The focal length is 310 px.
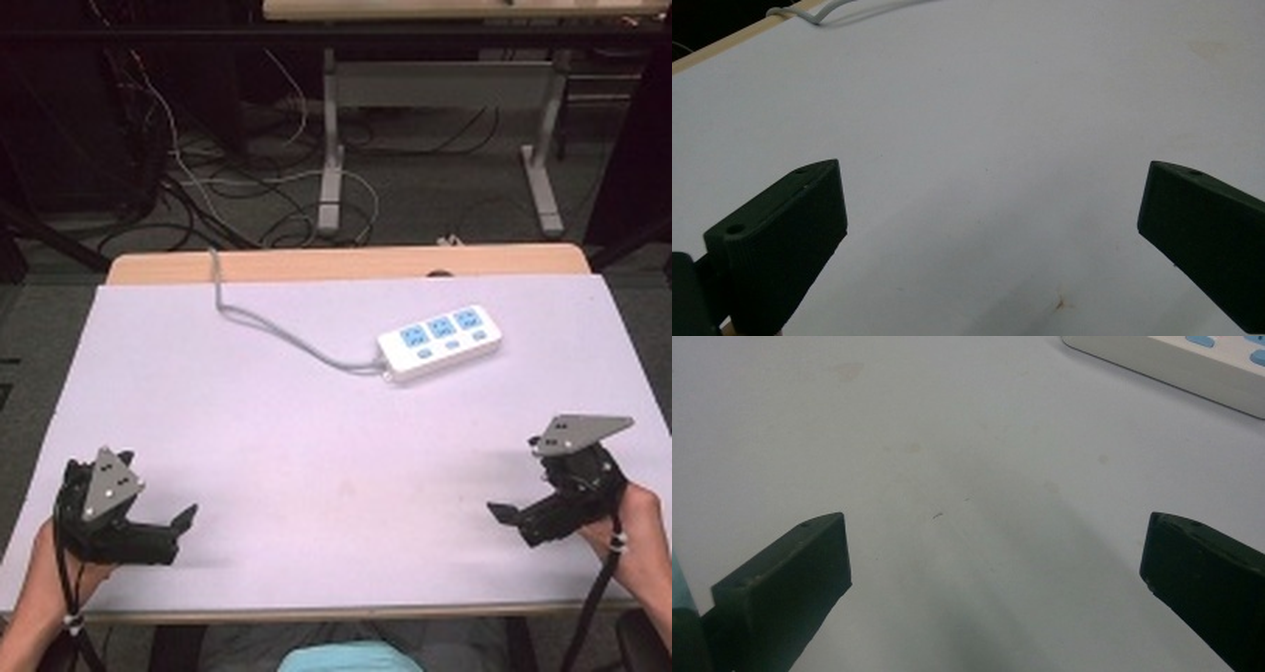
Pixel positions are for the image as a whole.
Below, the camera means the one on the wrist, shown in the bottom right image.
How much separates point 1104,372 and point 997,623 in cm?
20.4

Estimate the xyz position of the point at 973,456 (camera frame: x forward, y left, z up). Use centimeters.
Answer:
(19.3, -0.3, 2.9)

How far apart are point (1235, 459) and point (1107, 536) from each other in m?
0.113

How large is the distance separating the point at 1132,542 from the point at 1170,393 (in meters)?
0.134

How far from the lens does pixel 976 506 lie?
17.6 cm

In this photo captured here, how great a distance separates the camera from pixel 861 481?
18.2cm

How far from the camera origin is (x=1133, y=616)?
15.0cm

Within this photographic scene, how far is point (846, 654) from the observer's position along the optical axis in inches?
5.44

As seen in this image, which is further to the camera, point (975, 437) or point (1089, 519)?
point (975, 437)

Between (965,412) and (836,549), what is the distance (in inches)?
6.00

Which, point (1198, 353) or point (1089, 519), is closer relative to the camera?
point (1089, 519)

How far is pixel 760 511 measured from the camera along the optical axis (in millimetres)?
170

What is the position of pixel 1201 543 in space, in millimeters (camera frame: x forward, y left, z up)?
(72, -56, -10)

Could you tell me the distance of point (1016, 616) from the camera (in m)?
0.148

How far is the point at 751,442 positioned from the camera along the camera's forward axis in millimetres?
192

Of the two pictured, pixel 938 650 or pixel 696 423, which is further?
pixel 696 423

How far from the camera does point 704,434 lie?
0.194 metres
